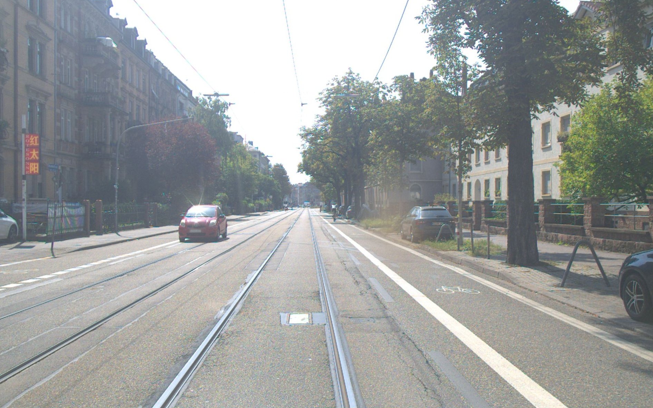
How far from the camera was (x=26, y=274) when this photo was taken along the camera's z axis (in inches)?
496

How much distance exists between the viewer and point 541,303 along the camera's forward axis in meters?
8.98

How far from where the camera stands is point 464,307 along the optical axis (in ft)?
27.8

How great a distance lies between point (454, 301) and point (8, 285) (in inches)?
322

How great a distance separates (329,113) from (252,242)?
3179 cm

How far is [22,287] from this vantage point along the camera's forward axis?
10.4 metres

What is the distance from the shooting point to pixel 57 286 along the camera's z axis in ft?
35.3

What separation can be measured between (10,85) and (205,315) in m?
29.8

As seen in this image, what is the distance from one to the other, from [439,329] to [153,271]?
824 centimetres

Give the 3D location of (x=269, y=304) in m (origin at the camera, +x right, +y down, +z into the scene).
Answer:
(-0.87, 1.46, 8.50)

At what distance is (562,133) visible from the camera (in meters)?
31.2

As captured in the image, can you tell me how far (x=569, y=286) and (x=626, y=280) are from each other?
106 inches

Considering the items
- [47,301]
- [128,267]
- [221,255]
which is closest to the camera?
[47,301]

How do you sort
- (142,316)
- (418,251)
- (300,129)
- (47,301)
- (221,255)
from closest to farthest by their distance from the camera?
(142,316) → (47,301) → (221,255) → (418,251) → (300,129)

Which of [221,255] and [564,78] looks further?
[221,255]

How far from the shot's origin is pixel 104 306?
8312 millimetres

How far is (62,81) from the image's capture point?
127 ft

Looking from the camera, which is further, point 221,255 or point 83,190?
point 83,190

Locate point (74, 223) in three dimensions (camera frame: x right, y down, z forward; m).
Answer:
(-11.62, 0.84, 25.84)

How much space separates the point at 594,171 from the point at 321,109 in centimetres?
3540

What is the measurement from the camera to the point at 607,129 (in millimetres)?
20507

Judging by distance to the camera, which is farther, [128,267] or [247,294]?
[128,267]

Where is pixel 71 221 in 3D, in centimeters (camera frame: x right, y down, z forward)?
(-1159, 77, 2540)
